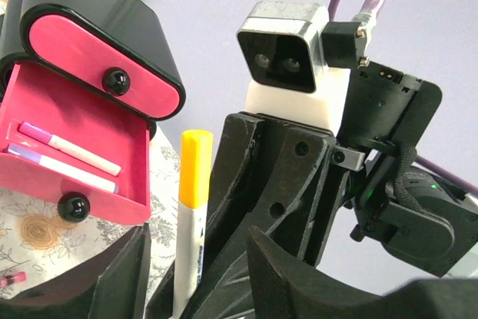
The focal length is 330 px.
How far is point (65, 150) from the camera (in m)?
0.36
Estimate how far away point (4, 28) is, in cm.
36.7
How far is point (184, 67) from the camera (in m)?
0.74
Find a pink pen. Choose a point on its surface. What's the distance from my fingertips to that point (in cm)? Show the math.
Where the fingertips would meet: pixel (196, 229), depth ≈ 14.9 cm
Pink pen: pixel (51, 140), depth ≈ 34.9 cm
Forward = object depth − fingertip depth = 34.9 − 14.9 = 20.0 cm
Right of the fingertips ≈ -15.6 cm
Down from the fingertips ≈ -6.9 cm
Distance = √(forward² + right² + down²) = √(20.0² + (-15.6)² + (-6.9)²) = 26.3 cm
